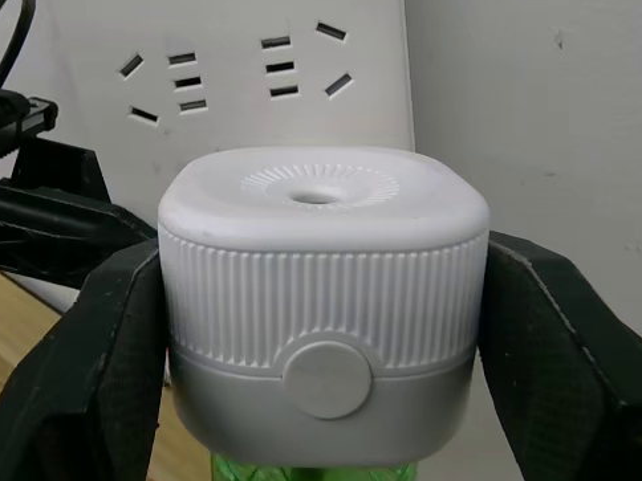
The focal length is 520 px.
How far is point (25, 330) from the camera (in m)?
0.426
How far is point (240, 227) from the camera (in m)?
0.074
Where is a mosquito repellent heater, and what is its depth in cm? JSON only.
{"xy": [317, 277], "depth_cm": 7.3}
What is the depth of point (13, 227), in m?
0.142
